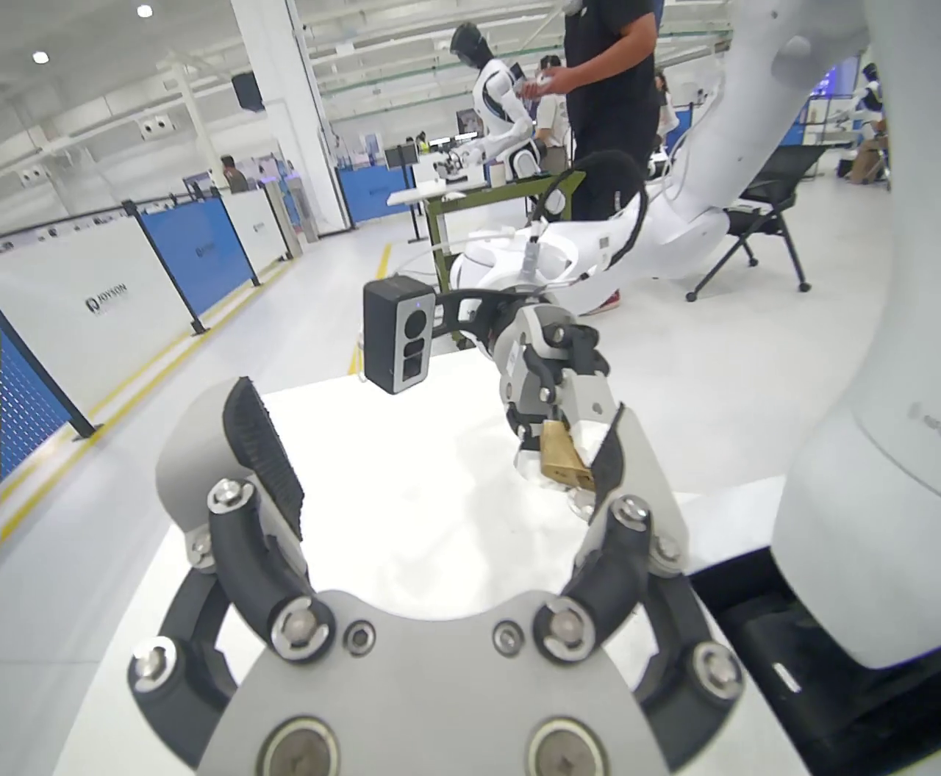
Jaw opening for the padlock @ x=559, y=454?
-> 1.9 centimeters.
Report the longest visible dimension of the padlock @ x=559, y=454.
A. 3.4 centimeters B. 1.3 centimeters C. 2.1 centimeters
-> A
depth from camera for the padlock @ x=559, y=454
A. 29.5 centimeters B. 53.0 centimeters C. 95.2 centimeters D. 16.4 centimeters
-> D
